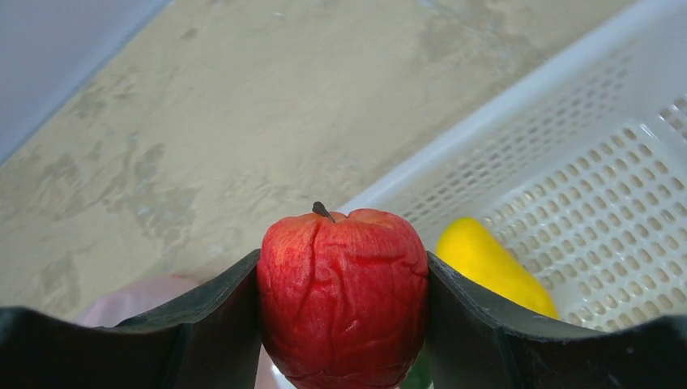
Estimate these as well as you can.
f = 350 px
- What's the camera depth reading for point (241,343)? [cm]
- 10.2 cm.
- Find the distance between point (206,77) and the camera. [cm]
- 43.5 cm.
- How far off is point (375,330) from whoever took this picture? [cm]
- 10.1 cm.
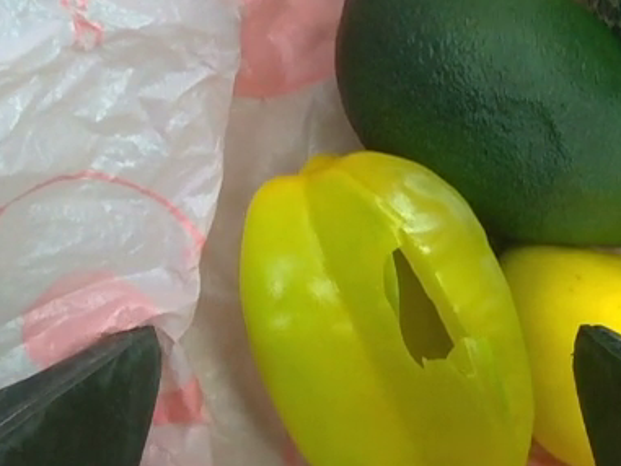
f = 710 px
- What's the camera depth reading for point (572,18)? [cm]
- 15.8 cm.
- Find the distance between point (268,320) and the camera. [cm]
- 15.6 cm.
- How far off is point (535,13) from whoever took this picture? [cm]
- 15.4 cm.
